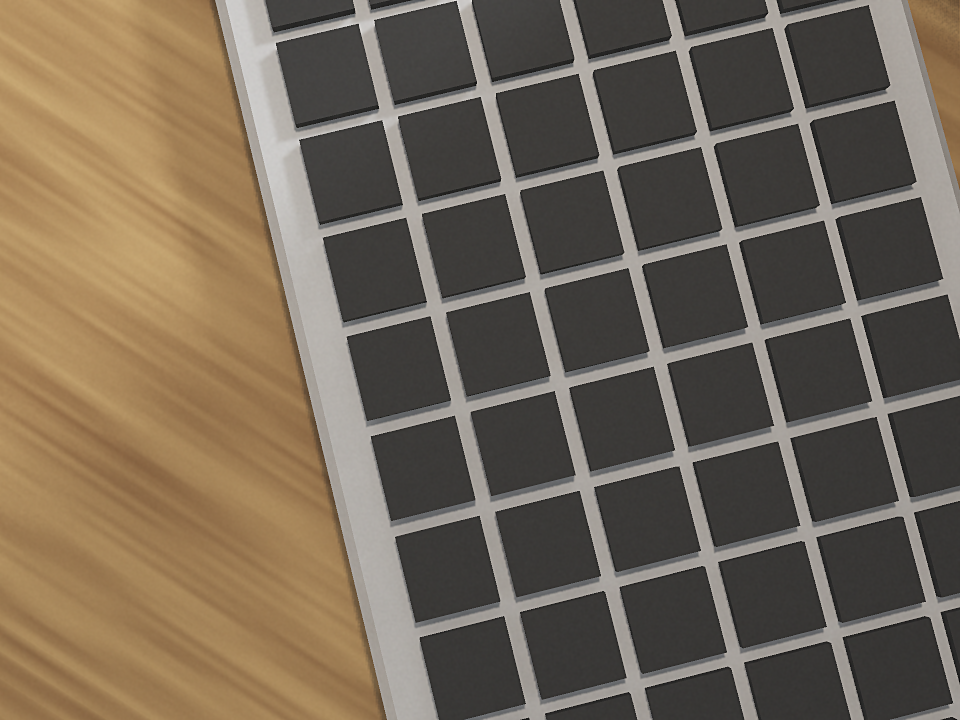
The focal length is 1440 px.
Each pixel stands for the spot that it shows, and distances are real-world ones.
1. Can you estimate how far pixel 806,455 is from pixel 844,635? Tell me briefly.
Around 1.3 inches, point to point.
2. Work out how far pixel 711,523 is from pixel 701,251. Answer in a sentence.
They're about 2.0 inches apart.
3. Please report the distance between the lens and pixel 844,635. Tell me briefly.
About 10.5 inches from the camera.
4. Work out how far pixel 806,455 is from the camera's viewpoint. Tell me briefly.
10.5 inches, roughly.
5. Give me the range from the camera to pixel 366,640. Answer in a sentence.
I'd say 11.0 inches.
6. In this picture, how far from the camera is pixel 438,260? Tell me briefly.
Maybe 10.5 inches.
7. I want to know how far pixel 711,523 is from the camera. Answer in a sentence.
I'd say 10.4 inches.
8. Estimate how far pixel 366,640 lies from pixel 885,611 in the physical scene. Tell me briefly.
roughly 3.9 inches
